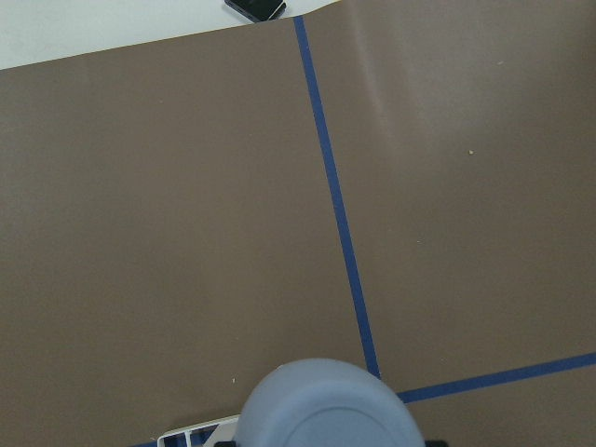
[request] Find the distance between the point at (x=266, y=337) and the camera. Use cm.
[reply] 40.5
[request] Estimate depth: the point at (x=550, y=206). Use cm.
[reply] 42.3
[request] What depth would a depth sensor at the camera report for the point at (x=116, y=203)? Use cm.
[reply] 43.3
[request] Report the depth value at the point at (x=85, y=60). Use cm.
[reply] 46.4
